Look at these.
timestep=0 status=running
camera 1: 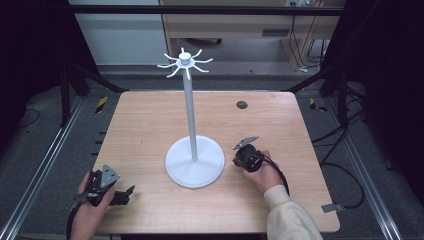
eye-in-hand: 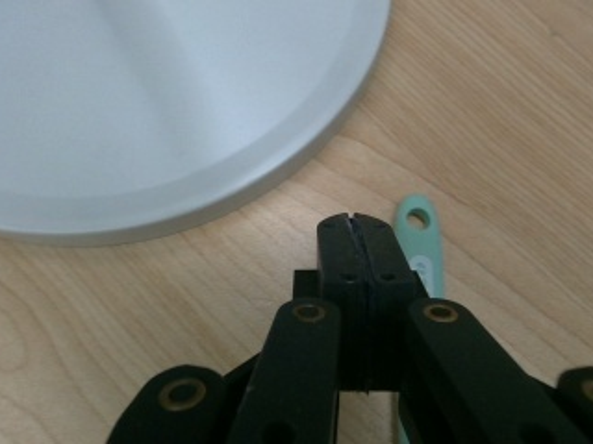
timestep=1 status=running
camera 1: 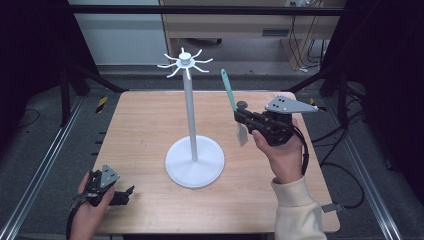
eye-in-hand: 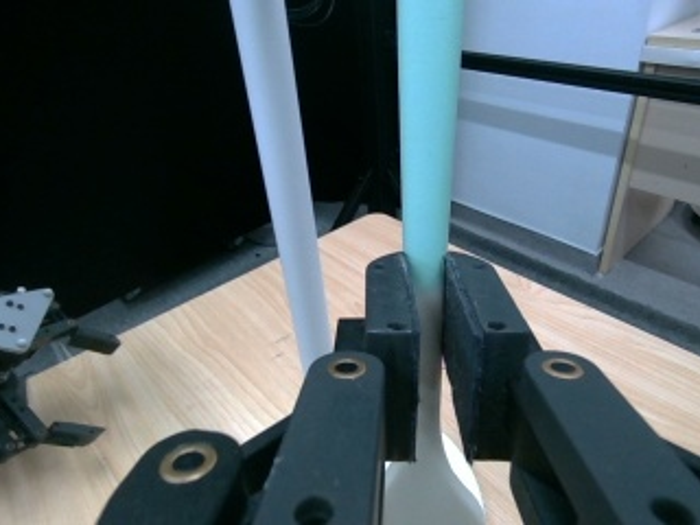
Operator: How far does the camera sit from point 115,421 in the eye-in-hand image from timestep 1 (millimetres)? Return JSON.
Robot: {"value_mm": 477}
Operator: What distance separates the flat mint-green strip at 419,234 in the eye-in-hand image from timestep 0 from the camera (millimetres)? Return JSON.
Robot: {"value_mm": 124}
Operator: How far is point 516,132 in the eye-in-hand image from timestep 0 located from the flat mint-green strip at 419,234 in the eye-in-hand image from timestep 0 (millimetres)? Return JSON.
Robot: {"value_mm": 55}
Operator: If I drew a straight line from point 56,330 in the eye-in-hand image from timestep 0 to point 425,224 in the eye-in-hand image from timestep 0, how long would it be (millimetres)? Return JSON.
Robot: {"value_mm": 117}
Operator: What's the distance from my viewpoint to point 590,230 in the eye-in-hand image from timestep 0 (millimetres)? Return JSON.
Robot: {"value_mm": 128}
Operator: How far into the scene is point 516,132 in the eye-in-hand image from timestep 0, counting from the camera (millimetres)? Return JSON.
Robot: {"value_mm": 139}
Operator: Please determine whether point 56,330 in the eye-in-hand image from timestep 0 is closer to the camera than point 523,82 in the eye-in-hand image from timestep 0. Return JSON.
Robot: {"value": true}
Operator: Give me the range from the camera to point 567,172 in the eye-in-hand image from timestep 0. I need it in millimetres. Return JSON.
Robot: {"value_mm": 134}
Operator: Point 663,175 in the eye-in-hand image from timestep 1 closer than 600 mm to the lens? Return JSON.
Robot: {"value": false}
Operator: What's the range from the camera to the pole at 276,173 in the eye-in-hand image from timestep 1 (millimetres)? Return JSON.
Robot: {"value_mm": 194}
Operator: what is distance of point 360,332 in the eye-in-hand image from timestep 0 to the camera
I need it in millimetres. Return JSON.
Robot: {"value_mm": 77}
